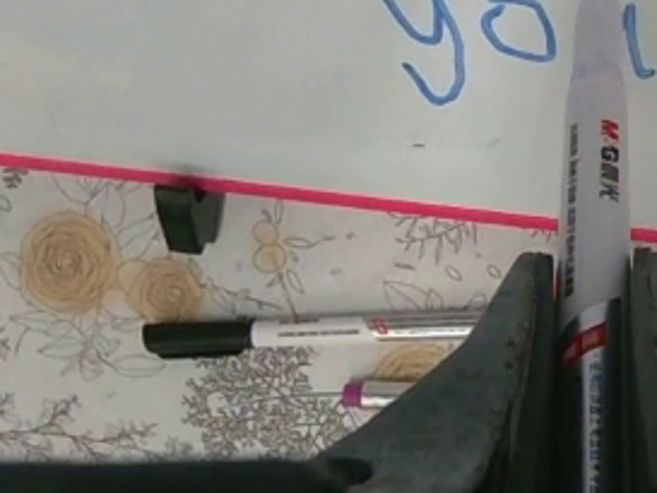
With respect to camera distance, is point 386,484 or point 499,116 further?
point 499,116

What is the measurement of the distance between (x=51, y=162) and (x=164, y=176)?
0.043m

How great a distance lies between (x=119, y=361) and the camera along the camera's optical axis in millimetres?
440

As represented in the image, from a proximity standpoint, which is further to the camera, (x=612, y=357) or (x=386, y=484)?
(x=612, y=357)

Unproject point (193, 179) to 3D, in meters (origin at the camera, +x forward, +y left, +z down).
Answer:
(0.401, 0.046, -0.025)

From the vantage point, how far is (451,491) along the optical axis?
0.070 metres

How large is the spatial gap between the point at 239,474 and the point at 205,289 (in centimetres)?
39.4

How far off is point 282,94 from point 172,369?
0.132 meters

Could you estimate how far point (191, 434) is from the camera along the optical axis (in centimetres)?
43.4

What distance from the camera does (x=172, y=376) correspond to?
434 mm

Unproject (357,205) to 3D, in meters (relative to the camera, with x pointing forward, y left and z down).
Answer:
(0.387, -0.012, -0.015)

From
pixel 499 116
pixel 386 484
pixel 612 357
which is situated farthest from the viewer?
pixel 499 116

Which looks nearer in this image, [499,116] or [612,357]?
[612,357]

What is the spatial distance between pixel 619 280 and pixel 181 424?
32.5cm

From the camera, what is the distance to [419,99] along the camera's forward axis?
1.106 ft

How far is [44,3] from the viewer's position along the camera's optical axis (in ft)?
1.161

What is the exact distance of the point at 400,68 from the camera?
0.330 m

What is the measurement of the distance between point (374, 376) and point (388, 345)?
13 mm

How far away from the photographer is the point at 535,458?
9.2 centimetres

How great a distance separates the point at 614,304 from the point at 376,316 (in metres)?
0.285

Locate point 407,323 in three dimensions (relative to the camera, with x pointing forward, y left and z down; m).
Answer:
(0.397, -0.031, 0.029)

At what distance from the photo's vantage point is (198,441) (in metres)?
0.433

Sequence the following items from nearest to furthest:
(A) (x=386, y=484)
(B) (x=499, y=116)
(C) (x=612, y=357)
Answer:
(A) (x=386, y=484) → (C) (x=612, y=357) → (B) (x=499, y=116)
